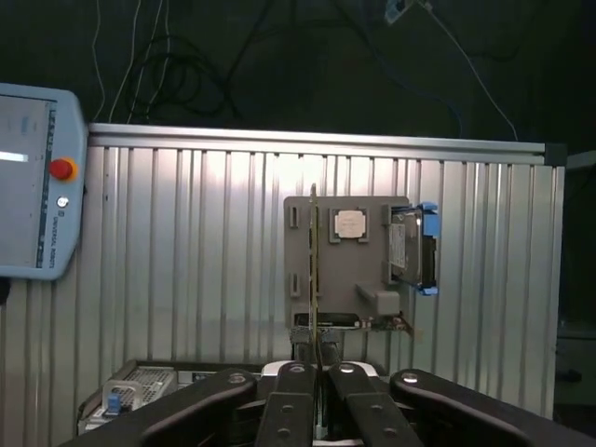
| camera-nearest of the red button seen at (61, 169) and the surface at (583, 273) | the red button seen at (61, 169) |
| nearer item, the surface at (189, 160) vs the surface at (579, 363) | the surface at (189, 160) |
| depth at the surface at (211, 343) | 60cm |
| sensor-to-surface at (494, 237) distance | 62cm |
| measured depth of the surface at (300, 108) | 142cm |
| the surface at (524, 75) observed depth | 149cm |
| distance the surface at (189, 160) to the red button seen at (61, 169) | 19cm |
